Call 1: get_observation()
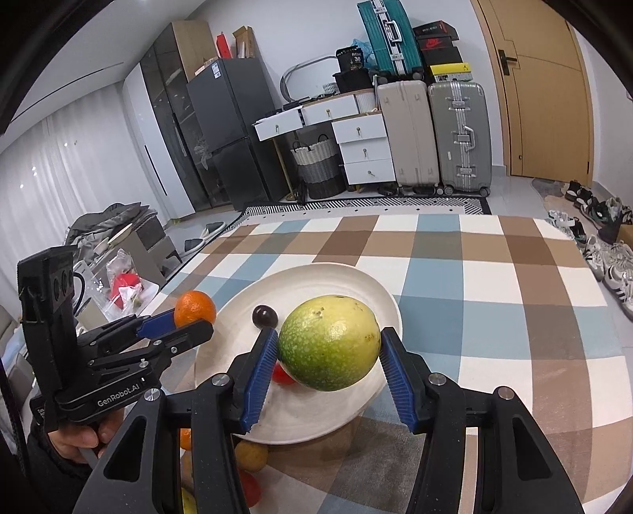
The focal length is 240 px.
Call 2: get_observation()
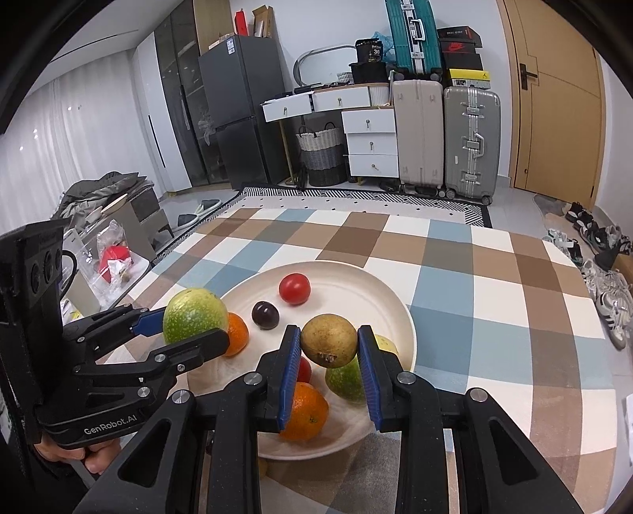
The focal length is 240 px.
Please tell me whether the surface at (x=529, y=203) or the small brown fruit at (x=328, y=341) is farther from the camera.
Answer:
The surface at (x=529, y=203).
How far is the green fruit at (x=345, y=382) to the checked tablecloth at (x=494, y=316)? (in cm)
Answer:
18.3 cm.
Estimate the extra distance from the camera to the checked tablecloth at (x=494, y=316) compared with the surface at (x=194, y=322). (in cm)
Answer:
7.9 cm.
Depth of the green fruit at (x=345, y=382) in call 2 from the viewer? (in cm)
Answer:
15.5 cm.
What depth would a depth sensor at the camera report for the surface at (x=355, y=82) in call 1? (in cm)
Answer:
131.5 cm.
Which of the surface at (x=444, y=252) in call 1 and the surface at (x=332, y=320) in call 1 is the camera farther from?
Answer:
The surface at (x=444, y=252) in call 1.
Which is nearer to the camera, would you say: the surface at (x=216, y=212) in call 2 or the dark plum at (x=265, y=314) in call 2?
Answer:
The dark plum at (x=265, y=314) in call 2.
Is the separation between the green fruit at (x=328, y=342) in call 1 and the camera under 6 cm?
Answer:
No.
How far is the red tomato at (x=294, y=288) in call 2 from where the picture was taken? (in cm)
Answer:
25.9 cm.
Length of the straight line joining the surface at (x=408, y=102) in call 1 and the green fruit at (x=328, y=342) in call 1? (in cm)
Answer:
167.3 cm.
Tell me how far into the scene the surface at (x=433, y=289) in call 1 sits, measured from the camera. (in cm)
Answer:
26.0 cm.
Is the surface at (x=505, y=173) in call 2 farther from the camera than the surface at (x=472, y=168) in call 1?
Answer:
Yes.
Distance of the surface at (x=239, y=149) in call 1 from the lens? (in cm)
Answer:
192.6 cm.
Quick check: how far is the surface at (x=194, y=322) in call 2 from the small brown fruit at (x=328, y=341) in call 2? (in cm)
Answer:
9.0 cm.
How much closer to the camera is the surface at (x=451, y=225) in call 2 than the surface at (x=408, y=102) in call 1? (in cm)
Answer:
85.5 cm.
